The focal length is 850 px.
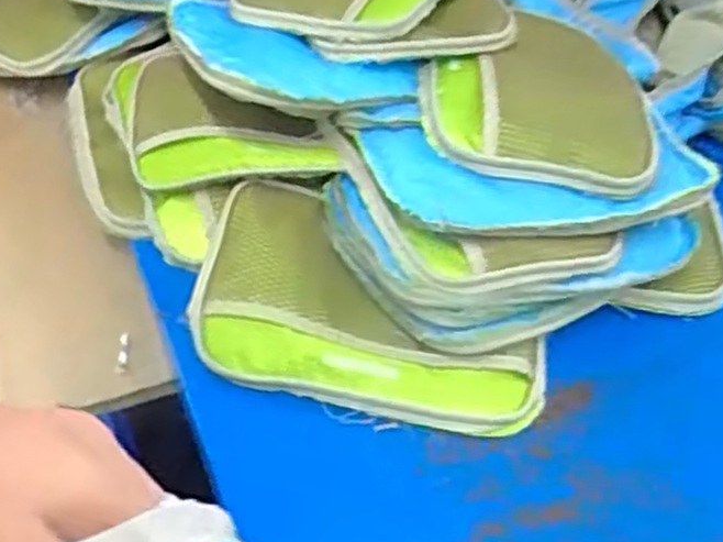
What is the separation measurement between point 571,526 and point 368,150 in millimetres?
221

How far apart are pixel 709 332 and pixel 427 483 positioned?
0.200 meters

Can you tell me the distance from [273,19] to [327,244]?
0.482 feet

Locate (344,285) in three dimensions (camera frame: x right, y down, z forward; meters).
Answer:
(-0.010, 0.008, 0.478)

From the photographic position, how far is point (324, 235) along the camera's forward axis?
49.9 centimetres

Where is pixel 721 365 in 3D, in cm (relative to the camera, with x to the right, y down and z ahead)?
(20.1, 5.2, 49.2)

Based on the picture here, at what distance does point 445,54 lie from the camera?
51.3 cm

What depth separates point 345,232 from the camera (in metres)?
0.494

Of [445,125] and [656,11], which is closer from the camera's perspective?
[445,125]

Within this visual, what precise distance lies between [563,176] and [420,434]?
0.531ft

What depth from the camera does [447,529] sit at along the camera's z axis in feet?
1.332

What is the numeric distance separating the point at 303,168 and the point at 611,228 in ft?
0.576

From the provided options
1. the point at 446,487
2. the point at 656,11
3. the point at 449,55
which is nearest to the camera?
the point at 446,487

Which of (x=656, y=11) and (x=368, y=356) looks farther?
(x=656, y=11)

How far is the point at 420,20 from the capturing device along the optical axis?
49.7cm

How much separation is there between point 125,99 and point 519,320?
29.0cm

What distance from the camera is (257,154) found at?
1.607 feet

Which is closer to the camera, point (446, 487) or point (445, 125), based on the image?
point (446, 487)

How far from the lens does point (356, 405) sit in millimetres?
443

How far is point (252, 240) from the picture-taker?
484mm

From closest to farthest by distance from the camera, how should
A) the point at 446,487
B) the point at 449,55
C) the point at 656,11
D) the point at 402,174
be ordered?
the point at 446,487
the point at 402,174
the point at 449,55
the point at 656,11

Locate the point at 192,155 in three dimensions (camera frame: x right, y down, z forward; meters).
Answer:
(-0.099, -0.068, 0.493)

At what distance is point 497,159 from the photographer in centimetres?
46.9
